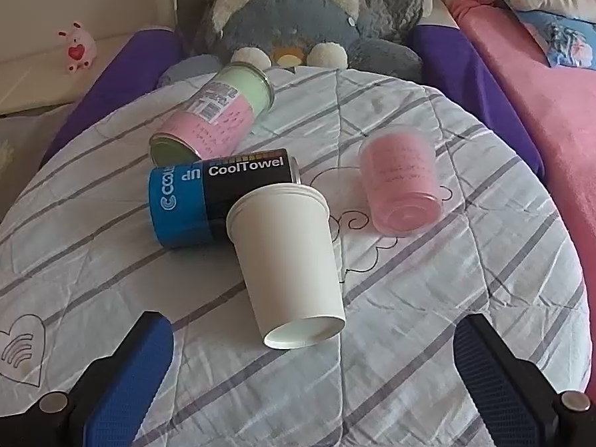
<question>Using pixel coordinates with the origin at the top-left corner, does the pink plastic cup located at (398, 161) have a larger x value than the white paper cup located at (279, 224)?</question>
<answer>yes</answer>
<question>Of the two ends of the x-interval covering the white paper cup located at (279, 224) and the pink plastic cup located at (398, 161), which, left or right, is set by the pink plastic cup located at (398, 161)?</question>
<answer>right</answer>
